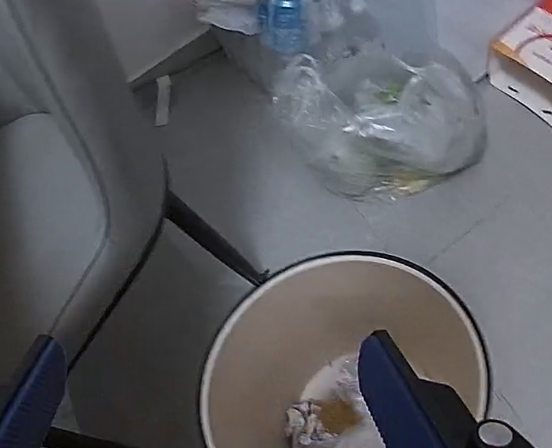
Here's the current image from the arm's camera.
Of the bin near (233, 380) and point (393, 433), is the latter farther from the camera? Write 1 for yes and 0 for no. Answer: 0
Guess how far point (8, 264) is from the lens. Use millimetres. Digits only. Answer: 506
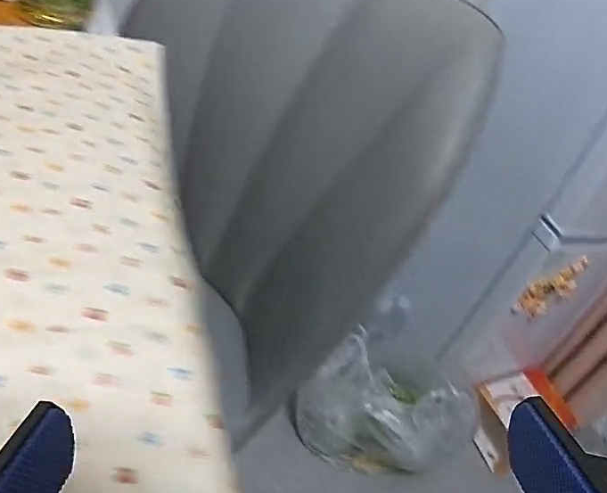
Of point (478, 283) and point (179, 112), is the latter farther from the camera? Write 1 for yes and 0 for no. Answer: 0
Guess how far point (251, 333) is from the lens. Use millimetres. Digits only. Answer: 655
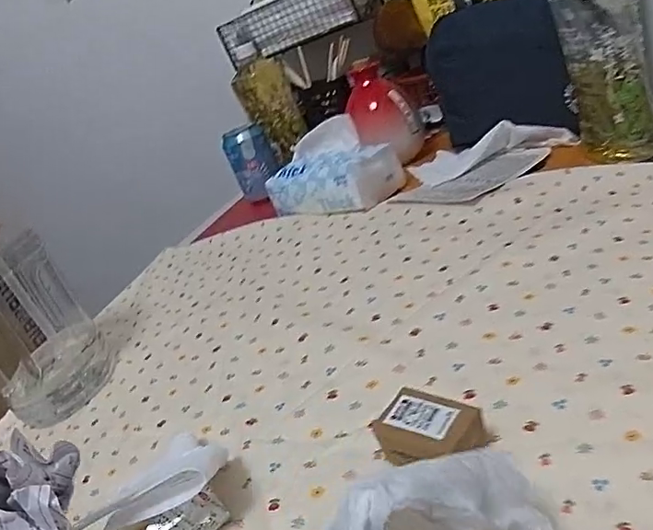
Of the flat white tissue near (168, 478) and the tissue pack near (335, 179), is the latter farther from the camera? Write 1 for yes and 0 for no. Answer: 1
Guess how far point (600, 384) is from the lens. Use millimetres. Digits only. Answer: 271
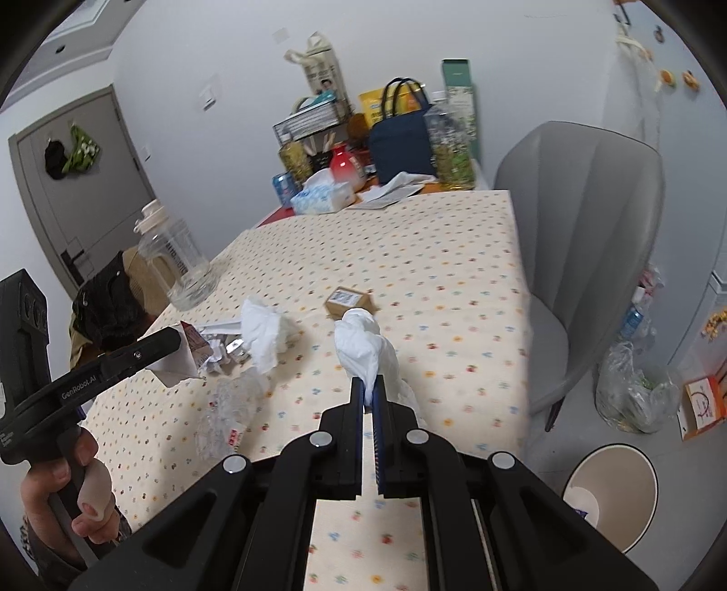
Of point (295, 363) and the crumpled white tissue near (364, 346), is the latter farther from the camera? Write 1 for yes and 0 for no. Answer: 0
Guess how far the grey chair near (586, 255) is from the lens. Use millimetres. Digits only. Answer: 436
